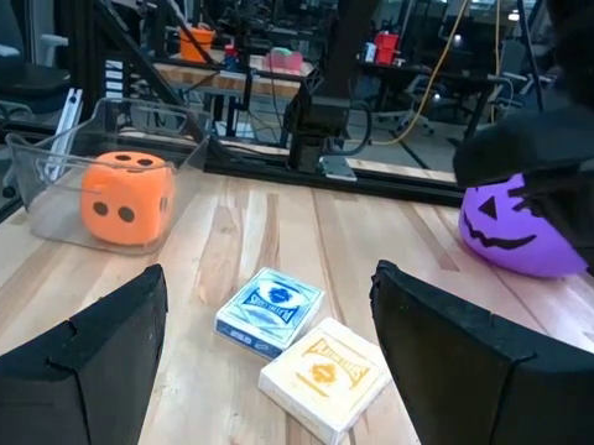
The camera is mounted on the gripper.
gripper aperture needed for the white-blue card pack at pixel (262, 319)? No need to be exact. Answer: 7 cm
How far is the white-orange card pack at pixel (323, 381) from the white-blue card pack at pixel (262, 319)? No need to be exact. Answer: 7 cm
